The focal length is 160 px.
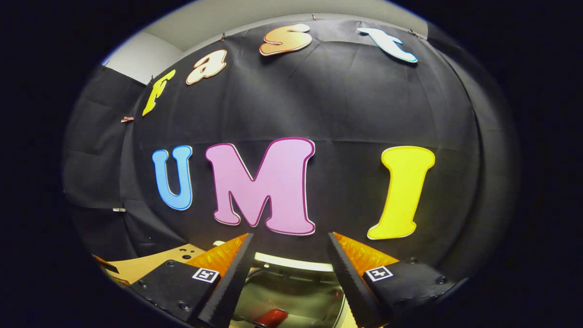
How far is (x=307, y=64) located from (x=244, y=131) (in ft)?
0.962

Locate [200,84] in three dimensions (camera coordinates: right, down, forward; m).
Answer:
(-0.369, -0.375, 0.469)

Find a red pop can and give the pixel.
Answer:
(272, 317)

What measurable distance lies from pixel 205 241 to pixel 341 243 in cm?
70.2

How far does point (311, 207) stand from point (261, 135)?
9.90 inches

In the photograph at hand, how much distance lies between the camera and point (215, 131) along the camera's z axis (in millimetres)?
446

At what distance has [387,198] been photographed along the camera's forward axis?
1.078 ft

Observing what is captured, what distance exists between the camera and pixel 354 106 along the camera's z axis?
1.113ft

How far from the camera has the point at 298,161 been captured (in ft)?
1.243

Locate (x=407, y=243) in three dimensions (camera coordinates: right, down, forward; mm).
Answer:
(371, 277, 321)

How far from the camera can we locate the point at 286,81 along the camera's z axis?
38.6 centimetres

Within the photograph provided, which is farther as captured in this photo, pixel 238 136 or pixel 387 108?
pixel 238 136

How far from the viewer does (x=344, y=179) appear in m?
0.357

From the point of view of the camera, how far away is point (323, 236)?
384 mm

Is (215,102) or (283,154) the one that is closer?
(283,154)

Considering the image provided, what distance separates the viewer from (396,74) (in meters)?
0.298

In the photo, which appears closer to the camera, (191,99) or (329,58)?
(329,58)

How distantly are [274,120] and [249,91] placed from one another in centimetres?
14.8
